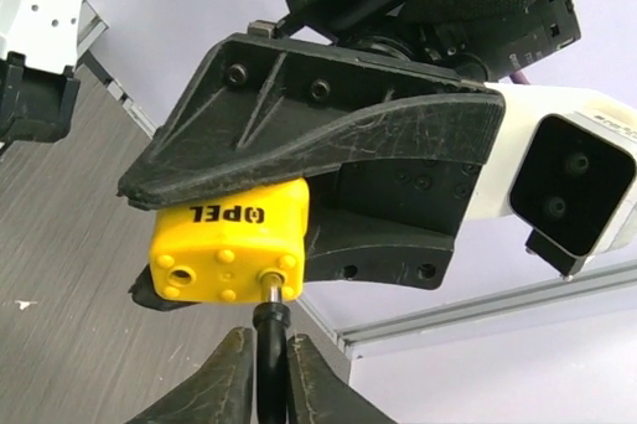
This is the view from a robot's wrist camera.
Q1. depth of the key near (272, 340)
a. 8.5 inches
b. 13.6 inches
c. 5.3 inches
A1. c

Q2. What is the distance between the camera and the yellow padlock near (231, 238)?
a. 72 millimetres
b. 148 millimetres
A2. b

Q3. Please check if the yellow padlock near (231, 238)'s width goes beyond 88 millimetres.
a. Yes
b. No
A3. b

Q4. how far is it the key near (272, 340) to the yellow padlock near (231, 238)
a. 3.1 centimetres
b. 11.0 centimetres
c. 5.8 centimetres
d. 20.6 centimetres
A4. a

